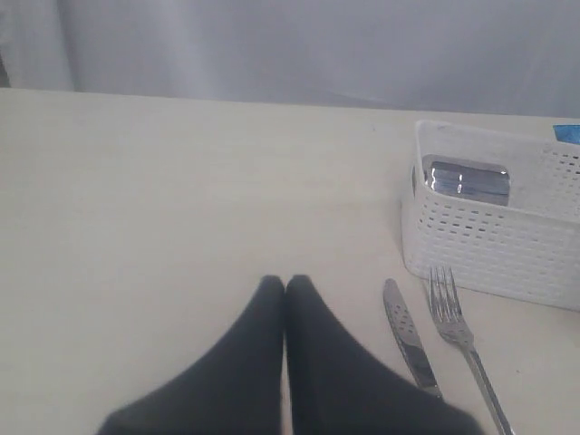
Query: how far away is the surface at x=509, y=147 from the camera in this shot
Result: 18.2 inches
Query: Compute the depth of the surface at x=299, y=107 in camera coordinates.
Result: 26.7 inches
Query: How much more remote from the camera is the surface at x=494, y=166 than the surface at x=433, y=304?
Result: 3.9 inches
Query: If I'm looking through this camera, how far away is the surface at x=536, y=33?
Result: 30.8 inches
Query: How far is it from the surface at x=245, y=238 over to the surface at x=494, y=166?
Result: 10.6 inches
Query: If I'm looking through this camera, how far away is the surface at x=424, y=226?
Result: 14.6 inches
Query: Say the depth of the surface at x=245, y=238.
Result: 16.4 inches
